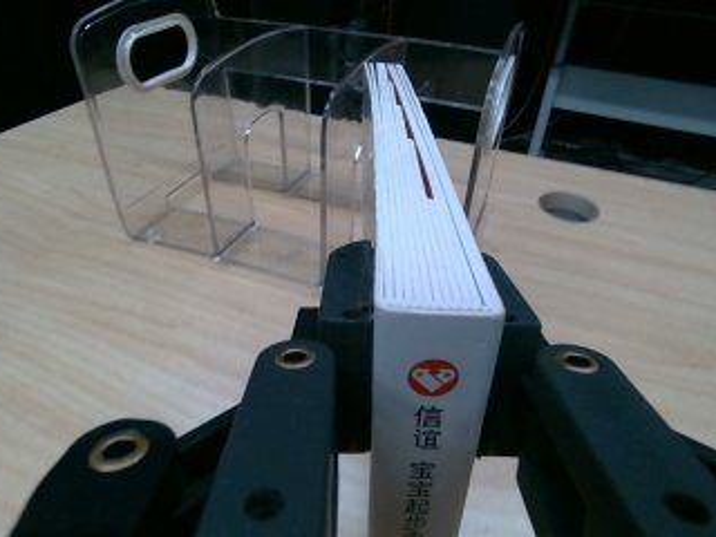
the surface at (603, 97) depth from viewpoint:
1604 mm
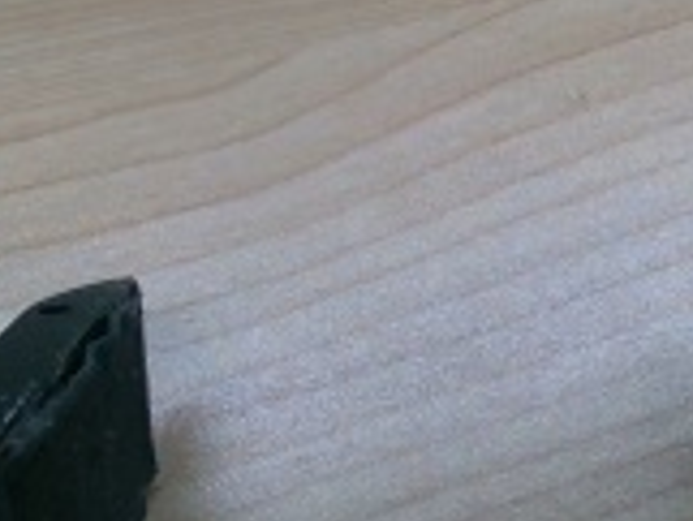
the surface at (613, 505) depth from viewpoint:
102 mm
